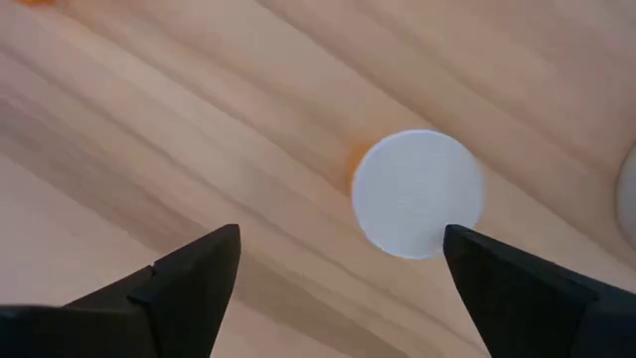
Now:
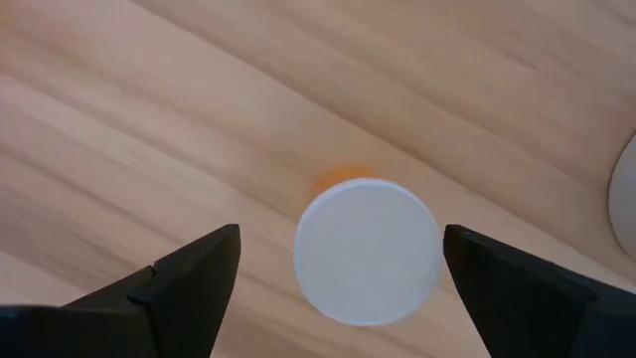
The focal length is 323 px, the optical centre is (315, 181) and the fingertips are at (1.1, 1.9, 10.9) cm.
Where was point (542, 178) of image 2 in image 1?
[556, 163]
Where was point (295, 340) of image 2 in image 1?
[320, 298]
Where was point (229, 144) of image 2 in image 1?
[274, 103]
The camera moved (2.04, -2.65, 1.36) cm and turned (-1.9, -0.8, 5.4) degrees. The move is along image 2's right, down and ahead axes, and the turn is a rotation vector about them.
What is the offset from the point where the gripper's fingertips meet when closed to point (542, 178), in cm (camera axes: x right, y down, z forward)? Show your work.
In image 1: (556, 163)
Lens distortion: small
With the camera's turn undone = (556, 163) rotated by (1.9, 0.8, -5.4) degrees = (561, 129)
Disparity in y = 129 − 178 = -49 px
Pixels from centre = 129 − 181 = -52 px
Depth = (focal length × move down − pixels from centre × move ahead) ÷ disparity = (323 × (-2.65) − (-52) × 1.36) ÷ (-49) = (-855.95 − (-70.72)) ÷ (-49) = -785.23 ÷ (-49) = 16.0 cm
Right of the camera ≈ 11.4 cm
Down from the camera ≈ -0.2 cm
Offset = (right, down, depth) − fingertips = (11.4, -0.2, 16.0) − (1.1, 1.9, 10.9) = (10.3, -2.1, 5.1) cm
If I closed now, would that point be between the fingertips? no
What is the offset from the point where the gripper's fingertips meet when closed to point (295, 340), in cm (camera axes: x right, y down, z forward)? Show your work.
In image 1: (320, 298)
Lens distortion: small
With the camera's turn undone = (320, 298) rotated by (1.9, 0.8, -5.4) degrees = (335, 285)
Disparity in y = 285 − 340 = -55 px
Pixels from centre = 285 − 181 = 104 px
Depth = (focal length × move down − pixels from centre × move ahead) ÷ disparity = (323 × (-2.65) − 104 × 1.36) ÷ (-55) = (-855.95 − 141.44) ÷ (-55) = -997.39 ÷ (-55) = 18.1 cm
Right of the camera = (x − centre x) × depth ÷ focal length = (295 − 315) × 18.1 ÷ 323 = -1.1 cm
Down from the camera = (y − centre y) × depth ÷ focal length = (340 − 181) × 18.1 ÷ 323 = 8.9 cm
Offset = (right, down, depth) − fingertips = (-1.1, 8.9, 18.1) − (1.1, 1.9, 10.9) = (-2.2, 7.0, 7.2) cm
If I closed now, would that point be between the fingertips? no
